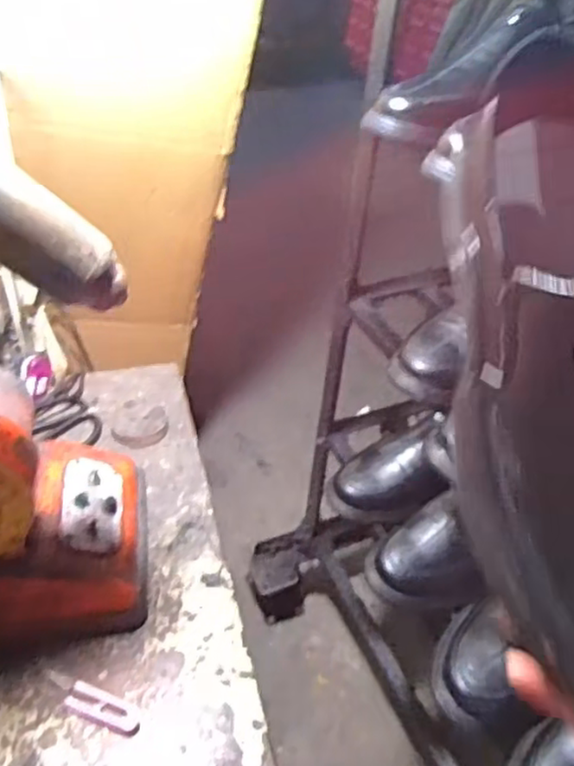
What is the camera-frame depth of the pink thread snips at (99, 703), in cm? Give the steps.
Edges: (47, 676), (140, 720)
True span across the view ≈ 9.1 cm
Span in the image = √((140 - 47)² + (720 - 676)²) = 103 px
Focal length ≈ 650 px
Distance = focal length × true span / span in the image = 650 × 9.1 / 103 = 57.4 cm
